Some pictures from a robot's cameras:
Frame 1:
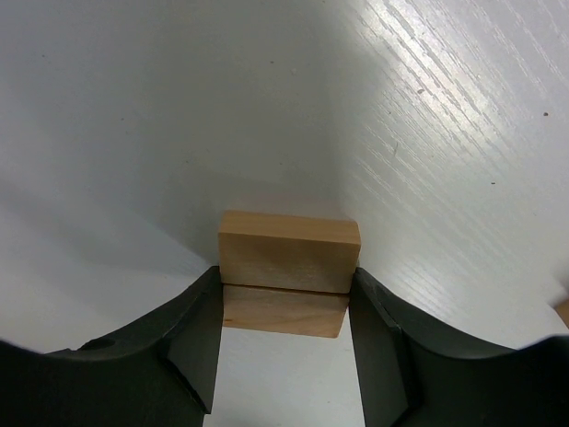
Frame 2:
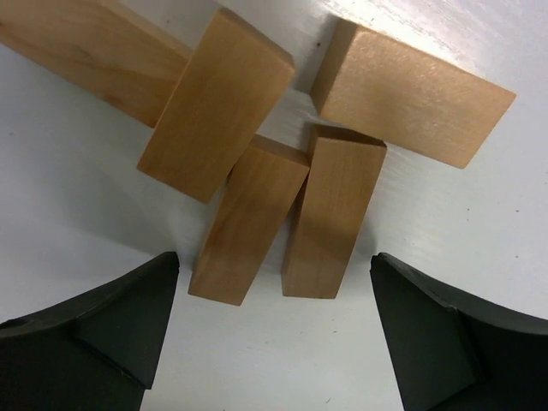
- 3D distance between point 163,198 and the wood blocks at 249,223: 3.7 cm.
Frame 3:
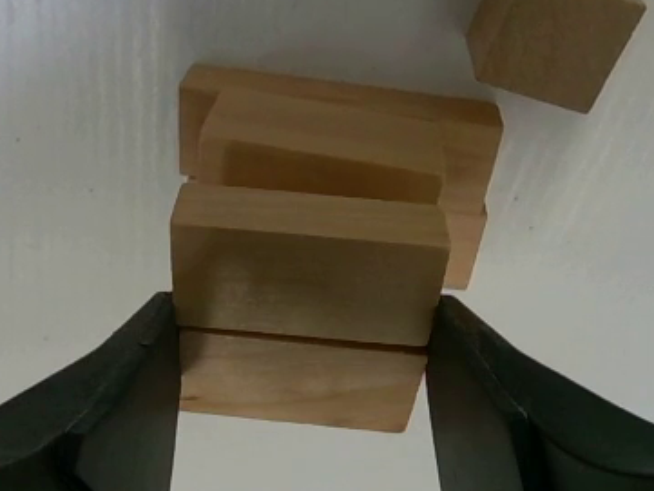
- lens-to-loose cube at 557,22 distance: 13.4 cm.
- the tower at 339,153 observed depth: 14.3 cm.
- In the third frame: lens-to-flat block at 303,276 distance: 13.1 cm.
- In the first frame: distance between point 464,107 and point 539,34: 2.5 cm.
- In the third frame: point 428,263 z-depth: 12.9 cm.
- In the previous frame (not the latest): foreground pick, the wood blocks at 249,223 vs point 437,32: Point 437,32.
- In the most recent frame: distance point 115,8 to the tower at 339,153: 6.7 cm.
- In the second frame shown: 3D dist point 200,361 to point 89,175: 12.6 cm.
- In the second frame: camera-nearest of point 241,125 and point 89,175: Point 241,125.
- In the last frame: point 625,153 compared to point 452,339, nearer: Point 452,339.
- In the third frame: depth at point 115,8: 16.3 cm.
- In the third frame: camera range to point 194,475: 26.9 cm.
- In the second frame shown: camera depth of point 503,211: 14.5 cm.
